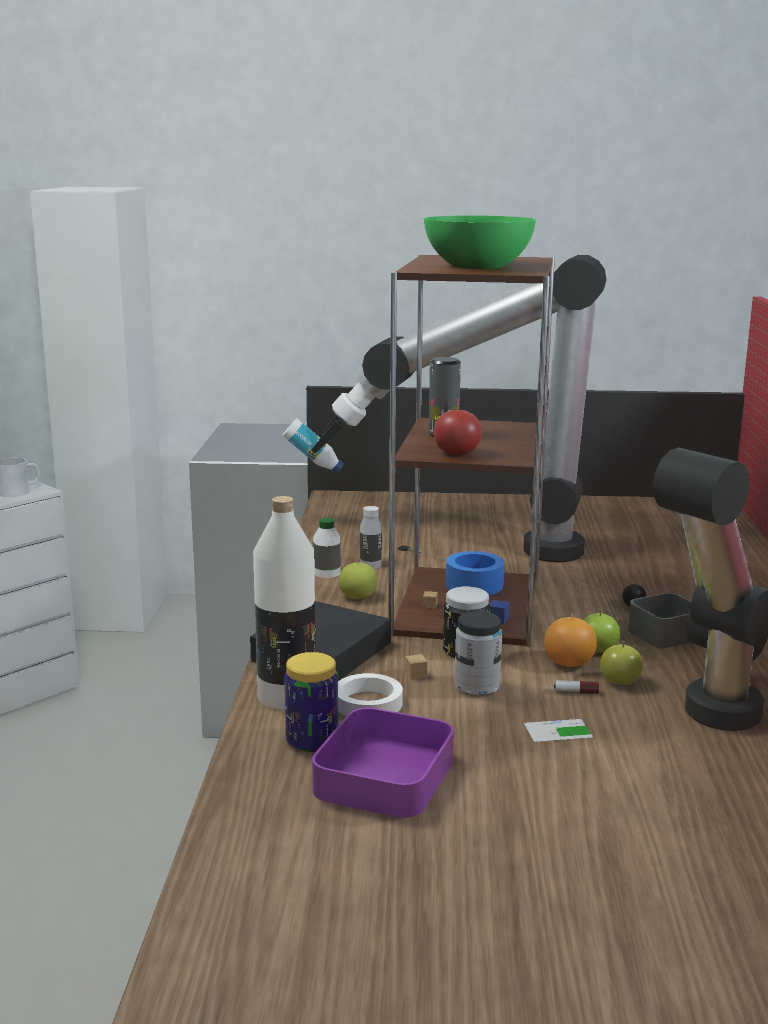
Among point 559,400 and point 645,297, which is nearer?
point 559,400

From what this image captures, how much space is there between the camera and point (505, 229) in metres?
1.722

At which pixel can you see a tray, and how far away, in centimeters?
[385, 758], 152.2 centimeters

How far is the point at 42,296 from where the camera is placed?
142.52 inches

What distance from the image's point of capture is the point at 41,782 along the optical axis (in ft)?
9.969

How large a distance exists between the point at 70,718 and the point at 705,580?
2352 millimetres

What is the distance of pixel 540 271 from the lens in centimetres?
175.1

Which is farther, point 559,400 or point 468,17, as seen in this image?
point 468,17

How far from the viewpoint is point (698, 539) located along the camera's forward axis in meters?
1.496

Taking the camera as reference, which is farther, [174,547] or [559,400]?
[174,547]

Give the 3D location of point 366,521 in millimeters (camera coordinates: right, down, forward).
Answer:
(-34, 18, 2188)

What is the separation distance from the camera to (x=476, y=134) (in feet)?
12.517

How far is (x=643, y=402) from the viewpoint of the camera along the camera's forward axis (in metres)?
2.607

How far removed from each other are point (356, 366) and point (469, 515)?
64.48 inches

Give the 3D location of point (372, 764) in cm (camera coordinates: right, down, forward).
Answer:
(-1.5, 33.8, 150.7)

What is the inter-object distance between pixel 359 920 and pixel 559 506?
1170 millimetres

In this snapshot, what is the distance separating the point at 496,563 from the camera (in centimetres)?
207.6

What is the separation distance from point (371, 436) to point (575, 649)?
3.413 ft
